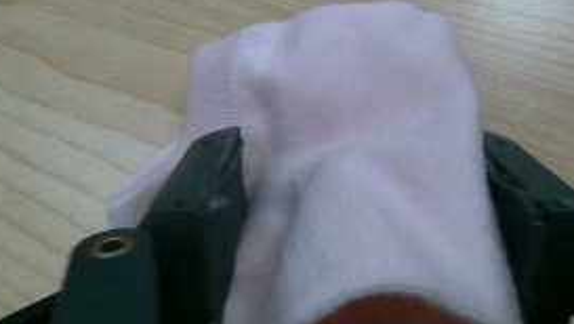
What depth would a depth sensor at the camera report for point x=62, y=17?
6 inches.
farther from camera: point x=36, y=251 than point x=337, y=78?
Yes.
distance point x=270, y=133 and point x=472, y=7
3 inches.
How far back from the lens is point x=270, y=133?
4 inches.
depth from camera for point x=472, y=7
5 inches.
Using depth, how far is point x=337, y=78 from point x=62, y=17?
4 inches.
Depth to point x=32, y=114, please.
5 inches.
